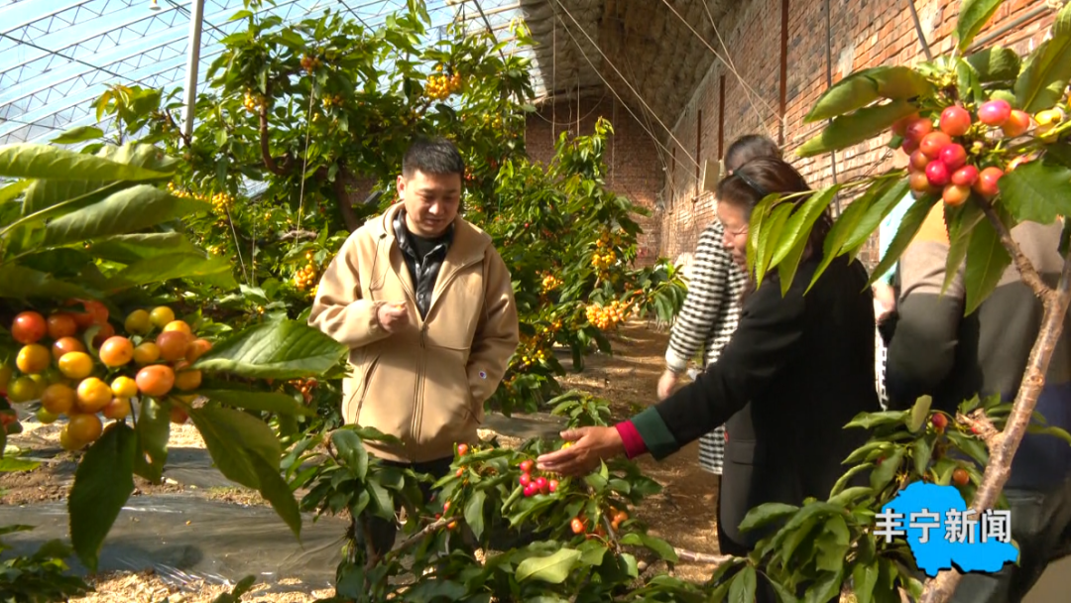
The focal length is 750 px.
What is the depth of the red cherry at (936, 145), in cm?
61.1
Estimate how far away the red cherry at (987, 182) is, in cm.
61.0
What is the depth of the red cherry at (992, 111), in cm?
59.5
